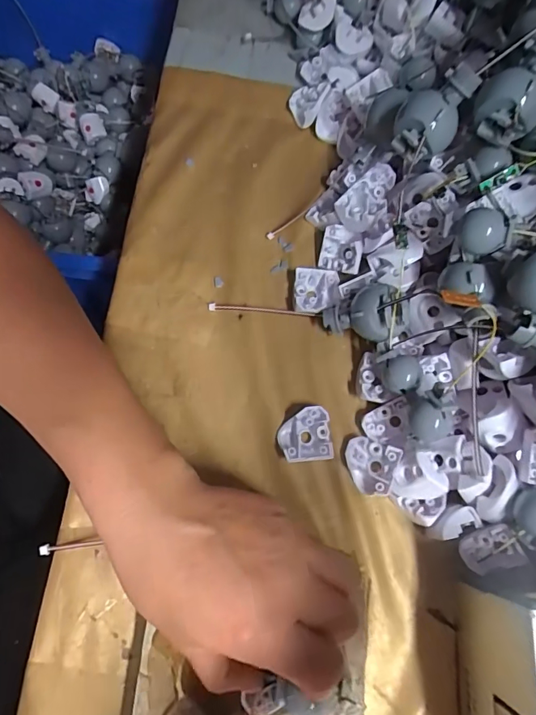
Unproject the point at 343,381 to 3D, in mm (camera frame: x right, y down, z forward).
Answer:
(51, 16, 306)

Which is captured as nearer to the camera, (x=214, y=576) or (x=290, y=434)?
(x=214, y=576)

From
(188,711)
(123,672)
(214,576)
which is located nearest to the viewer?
(214,576)

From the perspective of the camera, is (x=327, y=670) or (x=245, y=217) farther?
(x=245, y=217)

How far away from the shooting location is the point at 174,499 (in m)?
0.200

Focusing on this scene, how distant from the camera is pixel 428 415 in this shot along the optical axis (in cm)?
25.6

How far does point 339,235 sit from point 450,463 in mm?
168

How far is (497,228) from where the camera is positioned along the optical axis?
0.247 m

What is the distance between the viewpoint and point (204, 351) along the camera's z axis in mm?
303

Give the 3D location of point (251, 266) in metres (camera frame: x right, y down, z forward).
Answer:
(-0.012, -0.066, 0.327)

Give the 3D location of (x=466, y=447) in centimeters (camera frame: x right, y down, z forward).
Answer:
(11.9, 5.4, 27.3)

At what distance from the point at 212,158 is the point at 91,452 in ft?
0.833

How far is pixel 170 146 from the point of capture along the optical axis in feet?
1.160

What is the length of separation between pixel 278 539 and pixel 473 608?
146 millimetres

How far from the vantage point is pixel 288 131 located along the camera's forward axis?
0.372m

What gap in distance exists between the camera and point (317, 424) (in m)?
0.285

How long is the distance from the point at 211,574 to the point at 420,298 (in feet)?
0.670

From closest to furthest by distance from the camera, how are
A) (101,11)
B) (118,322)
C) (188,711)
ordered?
(188,711) < (118,322) < (101,11)

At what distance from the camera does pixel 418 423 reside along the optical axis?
26.2 centimetres

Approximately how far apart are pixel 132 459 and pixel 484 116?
270mm

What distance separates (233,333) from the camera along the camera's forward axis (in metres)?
0.309

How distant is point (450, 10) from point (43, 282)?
0.344m
